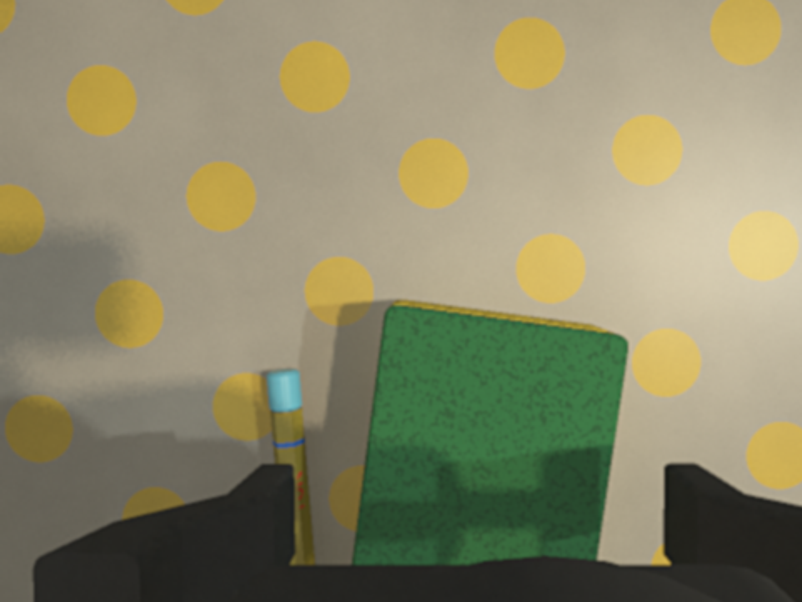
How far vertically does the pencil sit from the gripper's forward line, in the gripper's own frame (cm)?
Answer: Just 0.1 cm up.
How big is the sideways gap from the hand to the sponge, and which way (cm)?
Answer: Best guess: 0.4 cm right.
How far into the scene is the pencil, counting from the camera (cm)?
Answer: The pencil sits about 19.7 cm away.
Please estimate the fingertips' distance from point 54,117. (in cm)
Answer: I'd put it at 17.8 cm.
